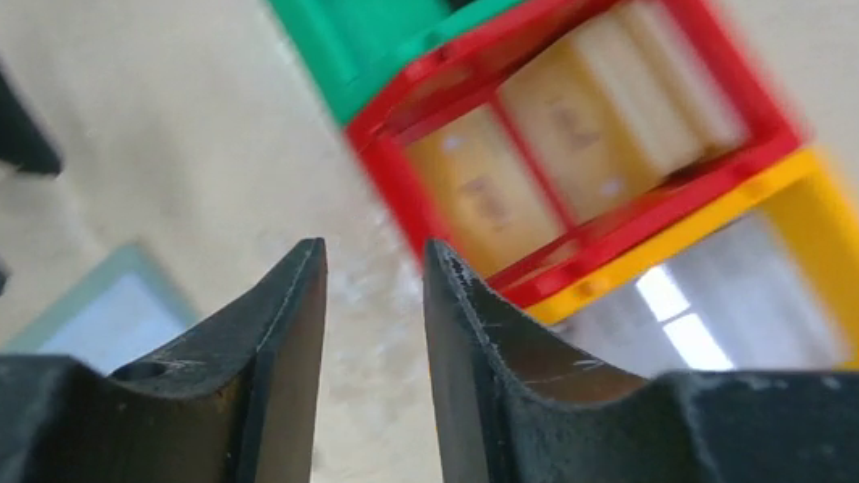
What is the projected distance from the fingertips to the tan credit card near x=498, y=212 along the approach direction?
I'd say 0.130 metres.

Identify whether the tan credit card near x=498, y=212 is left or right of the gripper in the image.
Right, judging by the image.

